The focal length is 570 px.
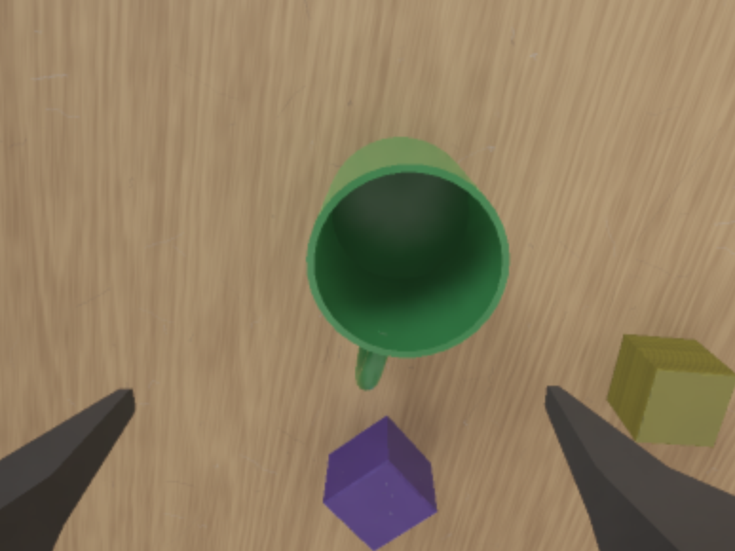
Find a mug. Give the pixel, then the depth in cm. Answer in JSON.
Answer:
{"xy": [405, 255], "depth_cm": 31.5}

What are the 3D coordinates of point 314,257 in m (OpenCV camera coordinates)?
(-0.020, -0.007, 0.225)

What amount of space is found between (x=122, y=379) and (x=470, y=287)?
0.218 m

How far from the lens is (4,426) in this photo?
1.186 ft

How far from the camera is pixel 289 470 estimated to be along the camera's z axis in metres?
0.369

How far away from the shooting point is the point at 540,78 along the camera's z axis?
0.941 ft

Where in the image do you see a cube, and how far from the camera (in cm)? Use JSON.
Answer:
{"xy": [380, 485], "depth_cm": 31.5}

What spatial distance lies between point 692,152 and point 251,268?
248 mm

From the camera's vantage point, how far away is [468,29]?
0.280 metres

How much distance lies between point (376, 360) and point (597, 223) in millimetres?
153

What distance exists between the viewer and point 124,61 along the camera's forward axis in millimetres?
290

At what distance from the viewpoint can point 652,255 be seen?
0.316 meters

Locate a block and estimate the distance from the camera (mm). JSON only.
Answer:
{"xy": [669, 390], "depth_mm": 293}

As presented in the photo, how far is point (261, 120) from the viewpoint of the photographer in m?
0.298

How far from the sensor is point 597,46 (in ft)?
0.922

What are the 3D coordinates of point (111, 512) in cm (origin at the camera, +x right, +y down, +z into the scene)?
(-16.5, 15.4, 38.2)
